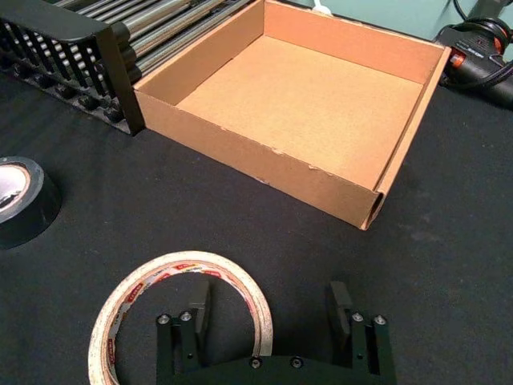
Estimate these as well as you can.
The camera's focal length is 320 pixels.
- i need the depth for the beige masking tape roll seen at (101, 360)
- About 15.2 cm.
